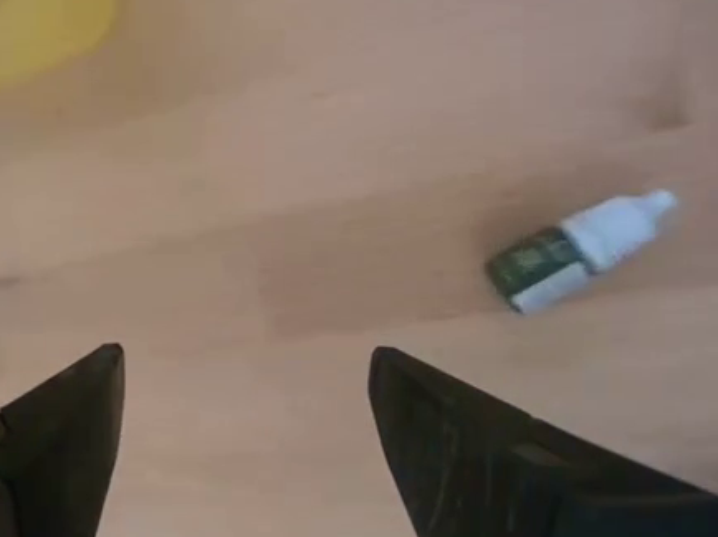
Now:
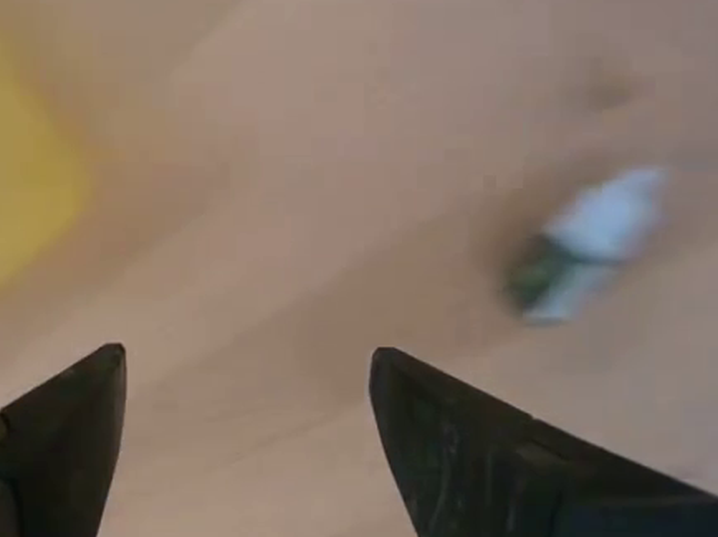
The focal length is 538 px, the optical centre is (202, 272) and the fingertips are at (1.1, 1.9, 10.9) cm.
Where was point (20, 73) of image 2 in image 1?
out of view
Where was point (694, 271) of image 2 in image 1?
[660, 303]
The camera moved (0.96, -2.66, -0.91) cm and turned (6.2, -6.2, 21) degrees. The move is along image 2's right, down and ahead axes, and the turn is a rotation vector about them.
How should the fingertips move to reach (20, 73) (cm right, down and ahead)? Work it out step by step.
Same point in image 1: out of view, so can't triangulate
Depth: about 22.0 cm
Right of the camera = (x - centre x) * depth / focal length = (20 - 202) * 22.0 / 538 = -7.4 cm
Down from the camera = (y - centre y) * depth / focal length = (73 - 272) * 22.0 / 538 = -8.1 cm
Offset = (right, down, depth) - fingertips = (-7.4, -8.1, 22.0) - (1.1, 1.9, 10.9) = (-8.5, -10.0, 11.1) cm
Between the fingers? no
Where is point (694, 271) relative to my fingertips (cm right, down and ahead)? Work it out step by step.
Same point in image 1: (660, 303)
Lens distortion: small
Corrected for the turn = (660, 303) rotated by (-6.2, 6.2, -21) degrees = (756, 172)
Disparity in y = 172 - 271 = -99 px
Pixels from centre = 172 - 272 = -100 px
Depth = (focal length * move down - pixels from centre * move ahead) / disparity = (538 * (-2.66) - (-100) * (-0.91)) / (-99) = (-1431.08 - 91) / (-99) = -1522.08 / (-99) = 15.4 cm
Right of the camera: about 14.3 cm
Down from the camera: about 0.0 cm
Offset = (right, down, depth) - fingertips = (14.3, 0.0, 15.4) - (1.1, 1.9, 10.9) = (13.2, -1.9, 4.5) cm
Between the fingers? no
